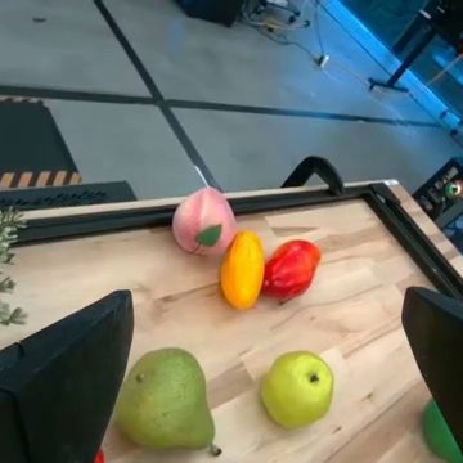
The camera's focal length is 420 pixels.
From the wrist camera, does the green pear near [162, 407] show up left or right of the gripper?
left
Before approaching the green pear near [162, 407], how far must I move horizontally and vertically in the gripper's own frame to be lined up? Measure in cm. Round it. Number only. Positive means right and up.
-6, -18
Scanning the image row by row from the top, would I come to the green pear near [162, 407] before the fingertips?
no
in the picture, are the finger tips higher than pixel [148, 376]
yes
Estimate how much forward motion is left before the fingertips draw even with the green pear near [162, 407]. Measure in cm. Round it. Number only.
17
